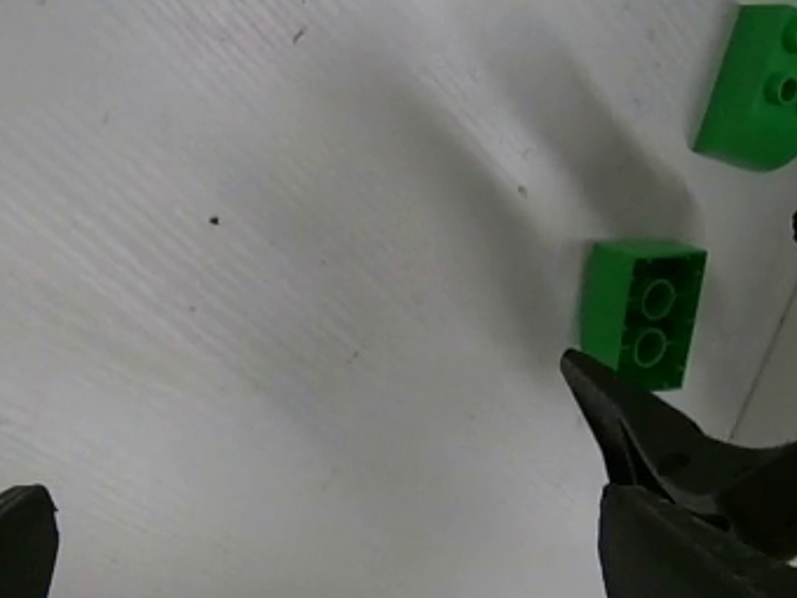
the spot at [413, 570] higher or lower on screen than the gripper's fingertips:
lower
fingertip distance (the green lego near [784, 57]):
22.8 centimeters
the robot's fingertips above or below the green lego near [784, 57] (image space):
below
